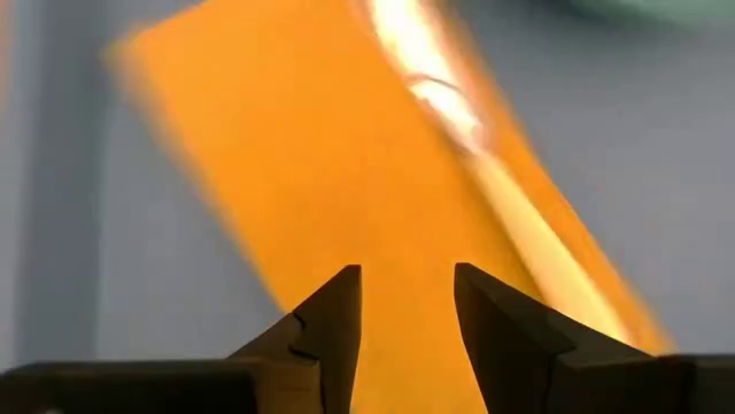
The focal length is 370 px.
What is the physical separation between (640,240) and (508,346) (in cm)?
13.2

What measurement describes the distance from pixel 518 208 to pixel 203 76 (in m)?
0.125

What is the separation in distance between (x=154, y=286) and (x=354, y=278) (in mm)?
86

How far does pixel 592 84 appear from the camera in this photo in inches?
6.45

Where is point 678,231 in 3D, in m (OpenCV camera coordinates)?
(0.142, 0.010, 0.170)

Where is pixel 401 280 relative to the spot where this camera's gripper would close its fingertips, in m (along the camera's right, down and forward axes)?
(0.001, 0.006, 0.028)

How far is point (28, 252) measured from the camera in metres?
0.128

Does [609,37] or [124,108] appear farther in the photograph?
[609,37]

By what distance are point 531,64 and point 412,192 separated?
0.081 m

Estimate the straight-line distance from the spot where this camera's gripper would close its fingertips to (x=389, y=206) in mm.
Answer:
35

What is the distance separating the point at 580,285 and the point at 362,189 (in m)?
0.092

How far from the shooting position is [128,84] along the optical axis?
0.135 metres

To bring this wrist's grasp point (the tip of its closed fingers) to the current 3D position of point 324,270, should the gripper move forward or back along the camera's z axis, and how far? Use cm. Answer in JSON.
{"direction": "forward", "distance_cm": 2.4}

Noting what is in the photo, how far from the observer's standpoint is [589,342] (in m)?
0.061

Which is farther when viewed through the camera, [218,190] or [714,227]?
[714,227]

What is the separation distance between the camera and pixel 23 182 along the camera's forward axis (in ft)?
0.419

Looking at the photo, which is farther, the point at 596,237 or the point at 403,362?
the point at 596,237

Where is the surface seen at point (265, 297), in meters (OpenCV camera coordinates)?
(-0.039, 0.032, 0.139)

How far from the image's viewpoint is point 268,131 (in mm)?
132

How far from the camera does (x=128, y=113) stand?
0.442 feet

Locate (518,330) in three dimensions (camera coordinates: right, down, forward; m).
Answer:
(0.027, 0.022, 0.069)

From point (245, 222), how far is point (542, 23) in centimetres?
15.0

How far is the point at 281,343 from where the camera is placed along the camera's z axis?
0.063 meters

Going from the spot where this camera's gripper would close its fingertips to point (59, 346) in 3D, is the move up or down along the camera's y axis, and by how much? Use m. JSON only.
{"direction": "down", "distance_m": 0.029}

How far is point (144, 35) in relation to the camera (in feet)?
0.447
